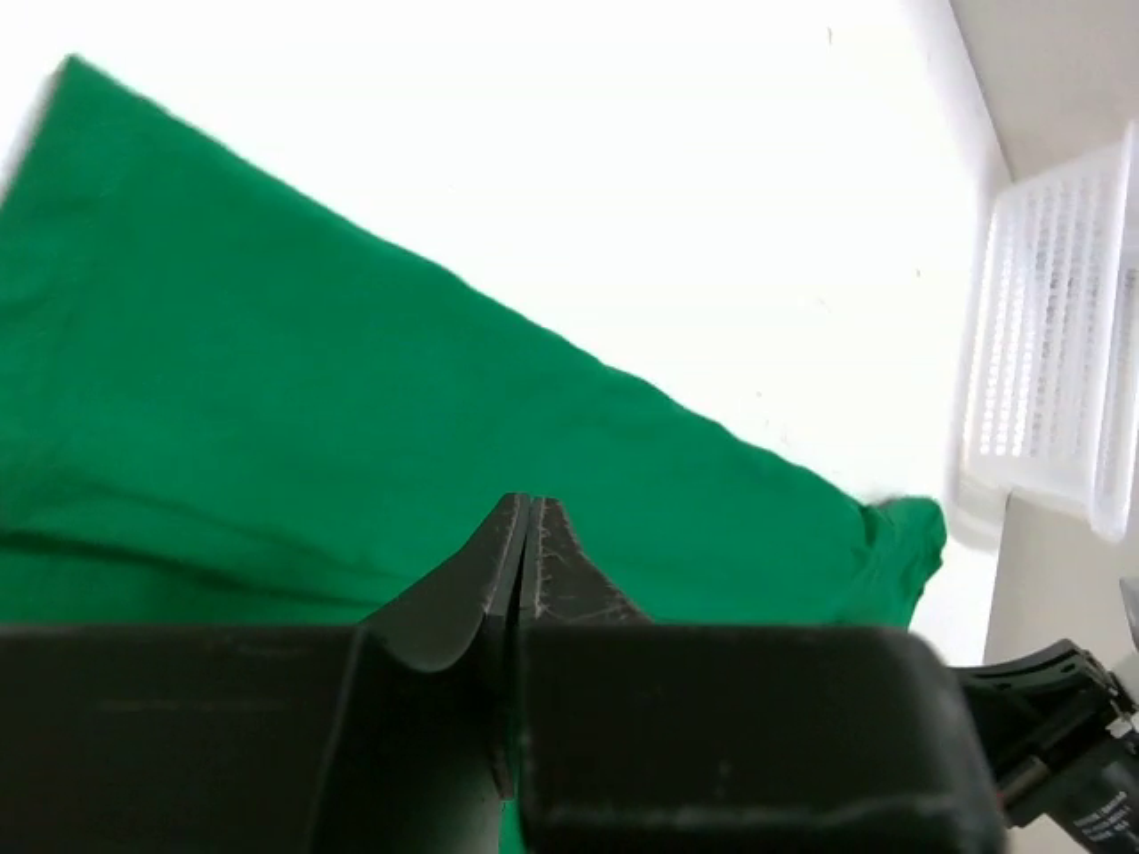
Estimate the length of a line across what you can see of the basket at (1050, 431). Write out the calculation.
Physical size ≈ 30.3 cm
Edge pixels: (1043, 502), (1078, 159)
Size in the image = √((1078 - 1043)² + (502 - 159)²) = 345 px
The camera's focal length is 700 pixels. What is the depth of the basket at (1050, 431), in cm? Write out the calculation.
Distance from the camera = focal length · physical size / size in the image = 700 · 30.3 / 345 = 61.5 cm
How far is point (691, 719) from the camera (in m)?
0.03
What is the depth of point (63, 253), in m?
0.15
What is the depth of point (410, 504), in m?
0.22
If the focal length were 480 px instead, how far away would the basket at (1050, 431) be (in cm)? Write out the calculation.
Distance from the camera = focal length · physical size / size in the image = 480 · 30.3 / 345 = 42.2 cm
